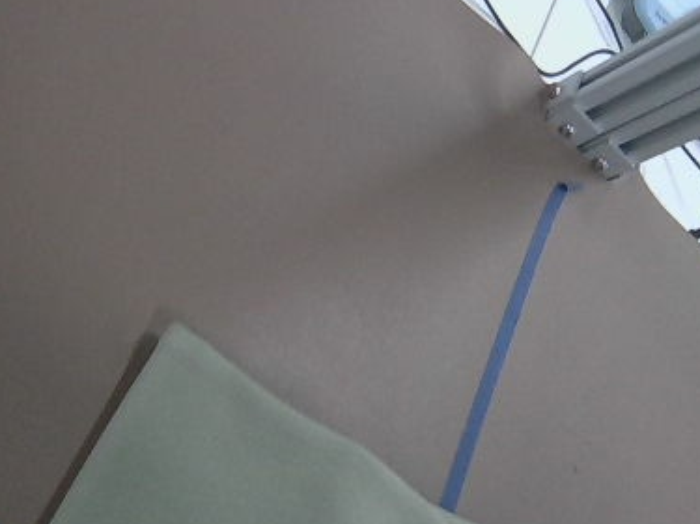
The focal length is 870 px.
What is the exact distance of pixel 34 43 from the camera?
1.205ft

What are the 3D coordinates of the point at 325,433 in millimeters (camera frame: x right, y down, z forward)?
(-11, 79, 397)

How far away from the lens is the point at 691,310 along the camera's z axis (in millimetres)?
601

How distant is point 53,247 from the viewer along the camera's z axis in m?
0.346

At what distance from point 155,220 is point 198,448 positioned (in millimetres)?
101

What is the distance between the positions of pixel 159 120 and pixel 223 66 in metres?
0.050

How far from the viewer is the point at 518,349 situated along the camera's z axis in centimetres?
49.0

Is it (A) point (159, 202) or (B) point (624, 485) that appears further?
(B) point (624, 485)

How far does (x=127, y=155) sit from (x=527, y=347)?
247 millimetres

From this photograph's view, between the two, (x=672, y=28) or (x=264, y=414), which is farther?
(x=672, y=28)

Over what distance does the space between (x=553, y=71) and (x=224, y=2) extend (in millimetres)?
414

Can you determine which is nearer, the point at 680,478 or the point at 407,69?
the point at 407,69

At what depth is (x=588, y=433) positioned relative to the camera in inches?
19.85

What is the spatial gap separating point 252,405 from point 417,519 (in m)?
0.100

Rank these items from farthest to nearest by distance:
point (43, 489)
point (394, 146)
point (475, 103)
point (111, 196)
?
point (475, 103) > point (394, 146) > point (111, 196) > point (43, 489)

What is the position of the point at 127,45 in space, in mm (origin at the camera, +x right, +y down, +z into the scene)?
(-103, -100, 396)

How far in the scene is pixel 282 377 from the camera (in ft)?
1.289

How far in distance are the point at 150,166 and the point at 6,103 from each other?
6.6cm

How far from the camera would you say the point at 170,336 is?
0.364 m

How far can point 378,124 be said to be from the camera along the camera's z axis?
1.564 feet

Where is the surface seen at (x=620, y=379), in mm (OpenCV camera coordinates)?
(162, 71, 535)

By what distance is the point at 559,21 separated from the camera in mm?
797

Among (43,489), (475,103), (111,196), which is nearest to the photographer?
(43,489)
